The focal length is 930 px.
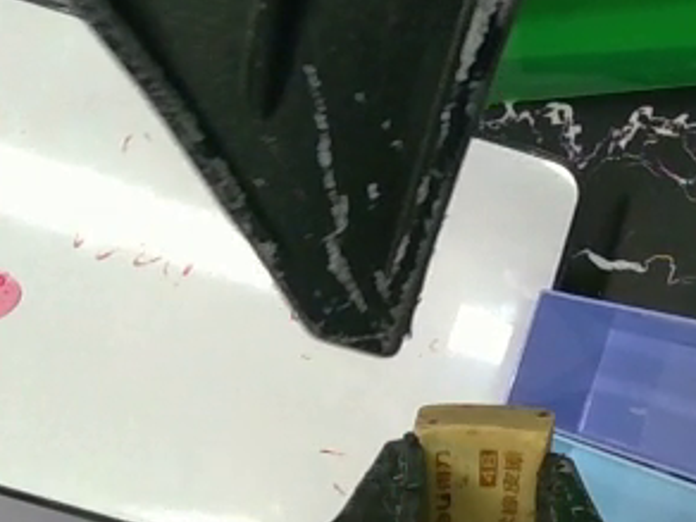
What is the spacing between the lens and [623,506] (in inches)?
19.97

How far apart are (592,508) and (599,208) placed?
0.50 metres

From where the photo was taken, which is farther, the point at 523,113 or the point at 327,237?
the point at 523,113

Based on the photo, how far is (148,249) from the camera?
23.63 inches

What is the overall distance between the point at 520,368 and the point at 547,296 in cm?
4.3

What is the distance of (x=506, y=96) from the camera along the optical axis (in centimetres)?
69.1

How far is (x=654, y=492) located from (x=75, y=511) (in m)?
0.35

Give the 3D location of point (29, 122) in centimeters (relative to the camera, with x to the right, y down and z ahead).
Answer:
(-19.1, -8.3, 61.5)

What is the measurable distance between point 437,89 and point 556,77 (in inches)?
22.67

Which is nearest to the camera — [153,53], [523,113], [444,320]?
[153,53]

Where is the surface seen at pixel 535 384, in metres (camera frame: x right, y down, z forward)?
(0.107, 0.071, 0.520)

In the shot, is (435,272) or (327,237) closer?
(327,237)

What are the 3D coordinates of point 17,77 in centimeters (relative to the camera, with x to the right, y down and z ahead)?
(-19.8, -11.0, 61.8)

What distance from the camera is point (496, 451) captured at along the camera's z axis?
13.5 centimetres

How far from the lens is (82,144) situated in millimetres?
611

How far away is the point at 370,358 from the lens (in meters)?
0.58

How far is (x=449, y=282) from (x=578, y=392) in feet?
0.34

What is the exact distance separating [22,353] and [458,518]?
0.51m

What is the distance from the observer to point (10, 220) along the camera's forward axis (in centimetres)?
61.0

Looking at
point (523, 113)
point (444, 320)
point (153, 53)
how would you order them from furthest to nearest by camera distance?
point (523, 113) > point (444, 320) > point (153, 53)

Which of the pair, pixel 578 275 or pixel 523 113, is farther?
pixel 523 113

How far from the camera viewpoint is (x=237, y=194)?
11.5cm

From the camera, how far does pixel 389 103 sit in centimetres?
10.7
